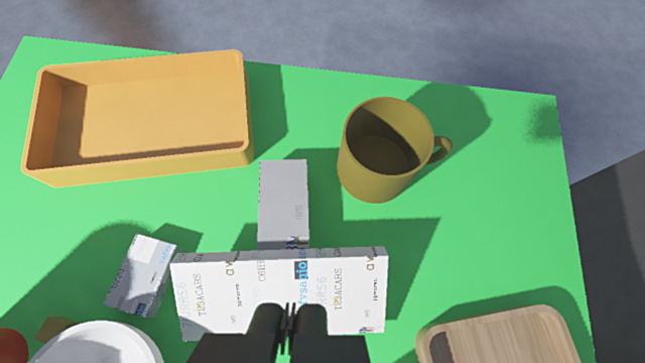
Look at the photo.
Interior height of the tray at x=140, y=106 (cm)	3.2
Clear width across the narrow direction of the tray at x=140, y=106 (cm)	11.6
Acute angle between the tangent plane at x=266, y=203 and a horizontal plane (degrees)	0
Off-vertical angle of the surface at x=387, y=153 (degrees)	90
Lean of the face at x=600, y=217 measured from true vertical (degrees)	0
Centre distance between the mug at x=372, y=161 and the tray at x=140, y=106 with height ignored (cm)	24.6
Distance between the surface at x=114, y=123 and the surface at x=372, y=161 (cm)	28.5
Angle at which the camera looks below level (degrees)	70
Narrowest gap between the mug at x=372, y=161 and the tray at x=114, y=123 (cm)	9.0
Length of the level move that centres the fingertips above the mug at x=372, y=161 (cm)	16.1
